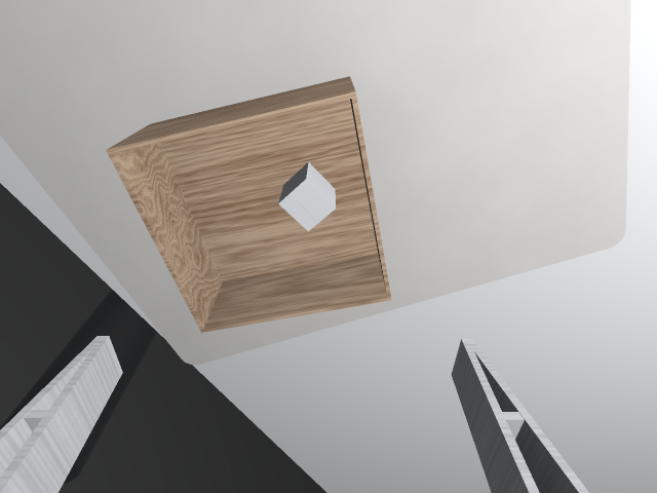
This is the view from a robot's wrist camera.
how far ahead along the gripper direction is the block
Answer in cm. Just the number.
11.7
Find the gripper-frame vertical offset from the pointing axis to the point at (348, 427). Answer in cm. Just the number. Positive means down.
+26.5
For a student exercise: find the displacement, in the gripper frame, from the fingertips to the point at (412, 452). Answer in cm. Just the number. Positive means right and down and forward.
+10.4, +30.7, +14.6
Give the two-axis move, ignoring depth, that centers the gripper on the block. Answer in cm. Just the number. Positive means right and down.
+0.3, -0.3
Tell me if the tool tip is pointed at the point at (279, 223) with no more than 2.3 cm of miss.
No
